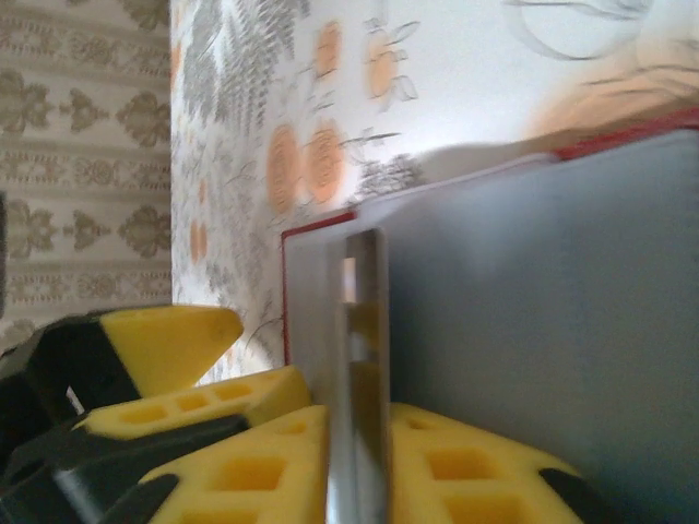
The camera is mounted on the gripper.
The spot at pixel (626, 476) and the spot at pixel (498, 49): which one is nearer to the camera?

spot at pixel (626, 476)

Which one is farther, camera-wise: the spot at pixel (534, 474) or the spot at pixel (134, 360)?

spot at pixel (134, 360)

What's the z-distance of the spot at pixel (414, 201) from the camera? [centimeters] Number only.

10.5

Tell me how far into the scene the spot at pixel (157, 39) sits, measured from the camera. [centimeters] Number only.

53.2

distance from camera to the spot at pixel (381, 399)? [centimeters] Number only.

9.3

